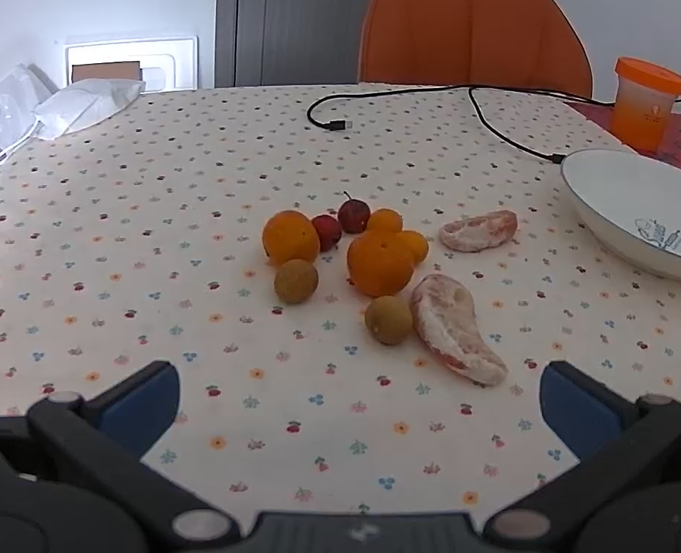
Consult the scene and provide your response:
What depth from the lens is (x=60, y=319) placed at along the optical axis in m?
0.297

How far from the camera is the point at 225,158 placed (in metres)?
0.487

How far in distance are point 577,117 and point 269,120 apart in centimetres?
42.5

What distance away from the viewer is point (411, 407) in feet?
0.895

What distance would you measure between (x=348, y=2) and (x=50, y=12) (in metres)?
1.027

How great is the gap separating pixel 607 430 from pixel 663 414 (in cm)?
1.8

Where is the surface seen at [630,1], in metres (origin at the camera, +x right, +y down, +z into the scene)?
(0.695, -0.653, 1.061)

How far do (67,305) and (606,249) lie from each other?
401 mm

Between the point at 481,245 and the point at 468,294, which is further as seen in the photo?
the point at 481,245

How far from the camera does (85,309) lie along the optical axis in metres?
0.307

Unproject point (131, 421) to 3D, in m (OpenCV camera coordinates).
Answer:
(-0.046, 0.033, 0.113)

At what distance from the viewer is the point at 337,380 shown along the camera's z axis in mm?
285

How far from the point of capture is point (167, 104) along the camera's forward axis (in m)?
0.595

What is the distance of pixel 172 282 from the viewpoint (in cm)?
33.7

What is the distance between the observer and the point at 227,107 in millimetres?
596

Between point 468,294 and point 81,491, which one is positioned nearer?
point 81,491

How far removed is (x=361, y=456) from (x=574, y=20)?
1.425m

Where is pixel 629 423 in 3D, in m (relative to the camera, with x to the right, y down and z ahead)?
(0.054, 0.029, 0.091)

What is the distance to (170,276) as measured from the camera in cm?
34.3

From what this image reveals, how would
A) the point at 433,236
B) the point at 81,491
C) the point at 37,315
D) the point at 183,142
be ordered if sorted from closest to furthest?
the point at 81,491
the point at 37,315
the point at 433,236
the point at 183,142

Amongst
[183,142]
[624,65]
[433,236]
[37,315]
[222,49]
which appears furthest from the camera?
[222,49]

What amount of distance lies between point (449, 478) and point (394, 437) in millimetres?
34

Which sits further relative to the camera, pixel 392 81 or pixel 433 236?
pixel 392 81
